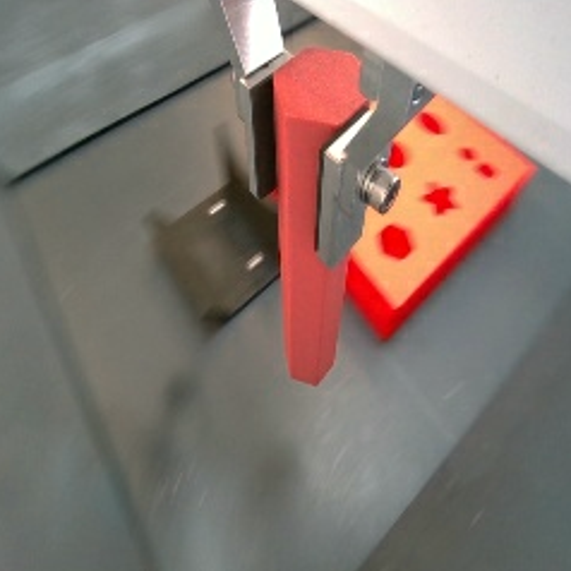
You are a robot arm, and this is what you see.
Q: Based on this photo, what's the distance between the spot at (255,449) and the spot at (382,233) (centimeters)? Just the number.
A: 19.7
Q: I want the one farther from the camera, the spot at (454,469) or the spot at (459,46).
A: spot at (454,469)
Q: Which has the larger distance to the camera, the spot at (416,409) or the spot at (137,538)?
A: spot at (416,409)
Q: What's the depth to the spot at (334,385) (centimeters)? Just the number.
A: 35.9
Q: I'd like to know the distance between the spot at (416,409) and the spot at (454,469). Answer in centimeters. Just the number.
A: 5.2
